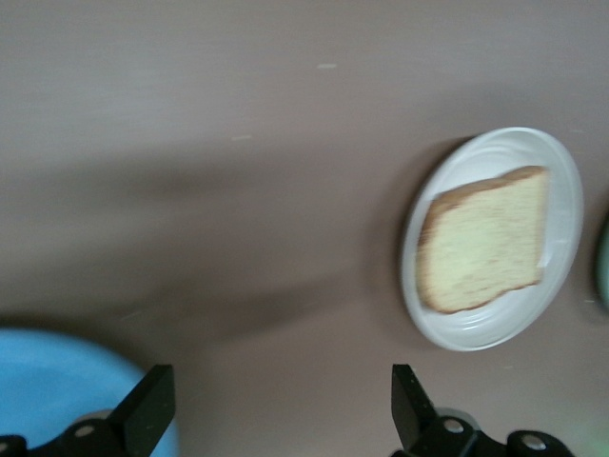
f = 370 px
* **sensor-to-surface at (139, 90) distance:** 8.3 in.
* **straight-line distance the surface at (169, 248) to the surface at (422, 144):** 8.0 in.
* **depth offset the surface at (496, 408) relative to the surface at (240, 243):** 6.1 in.
